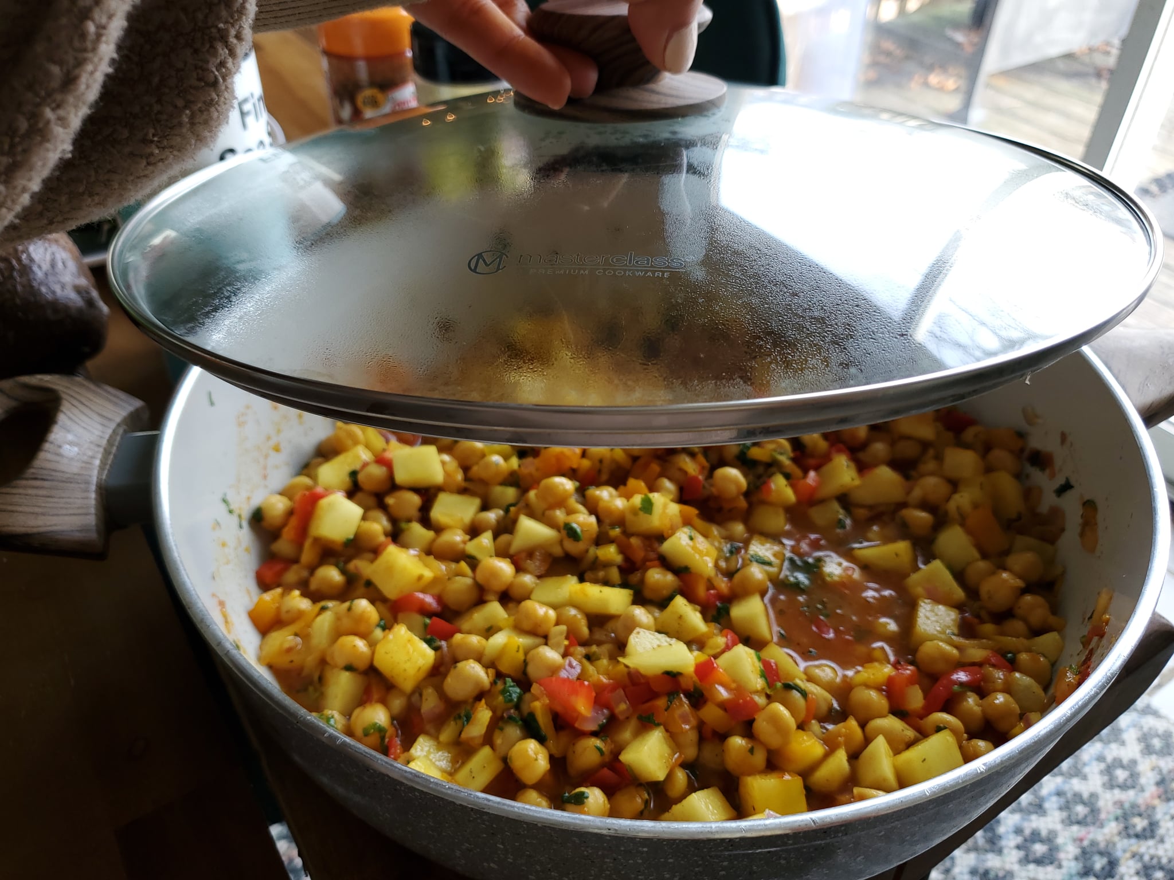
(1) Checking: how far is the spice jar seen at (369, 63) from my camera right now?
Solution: 60.6 cm
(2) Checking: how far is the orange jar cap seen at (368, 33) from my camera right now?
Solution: 59.8 cm
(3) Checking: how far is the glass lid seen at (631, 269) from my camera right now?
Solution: 31.3 cm
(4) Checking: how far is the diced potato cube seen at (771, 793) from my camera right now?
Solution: 38.6 cm
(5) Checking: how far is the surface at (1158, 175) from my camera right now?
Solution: 80.9 cm
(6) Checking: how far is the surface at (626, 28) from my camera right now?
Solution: 34.4 cm
